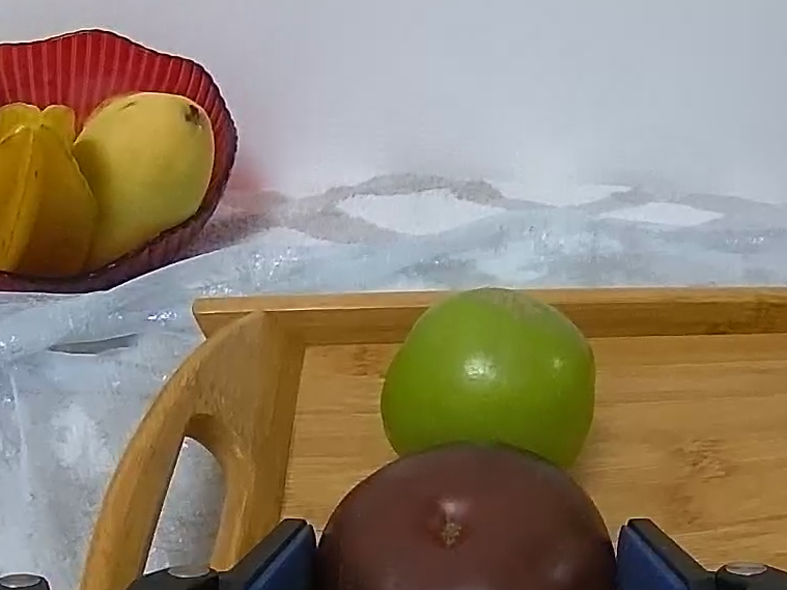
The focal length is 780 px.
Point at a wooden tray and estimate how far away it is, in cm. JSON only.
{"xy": [784, 428], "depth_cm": 25.3}
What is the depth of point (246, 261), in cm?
34.4
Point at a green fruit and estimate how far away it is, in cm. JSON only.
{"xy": [489, 363], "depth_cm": 19.3}
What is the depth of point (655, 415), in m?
0.26
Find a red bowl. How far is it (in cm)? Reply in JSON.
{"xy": [81, 68], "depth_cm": 43.8}
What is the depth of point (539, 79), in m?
0.55
